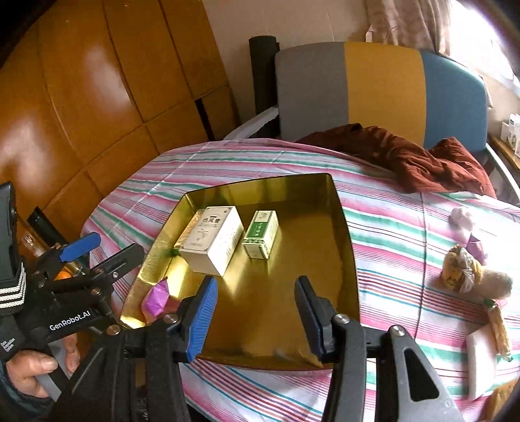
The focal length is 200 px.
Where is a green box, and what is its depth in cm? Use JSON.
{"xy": [262, 234], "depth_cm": 27.3}
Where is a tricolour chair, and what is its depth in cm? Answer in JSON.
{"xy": [357, 88], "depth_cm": 64.1}
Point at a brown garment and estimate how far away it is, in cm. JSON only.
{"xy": [406, 156], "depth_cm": 29.1}
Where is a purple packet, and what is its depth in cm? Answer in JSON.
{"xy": [156, 299], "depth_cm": 22.9}
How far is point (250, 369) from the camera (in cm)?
14.8
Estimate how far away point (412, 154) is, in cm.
29.0
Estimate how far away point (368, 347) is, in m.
0.063
